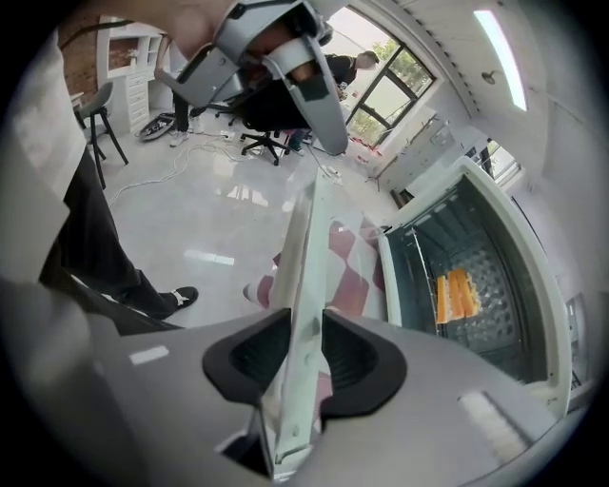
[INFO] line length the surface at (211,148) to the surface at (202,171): 0.4 metres
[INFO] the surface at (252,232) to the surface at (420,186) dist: 3.7 metres
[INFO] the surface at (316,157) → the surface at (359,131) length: 1.4 metres
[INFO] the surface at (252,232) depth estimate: 1.0 metres
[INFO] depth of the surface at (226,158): 1.3 metres
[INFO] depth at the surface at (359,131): 2.5 metres
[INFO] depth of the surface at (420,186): 2.7 metres
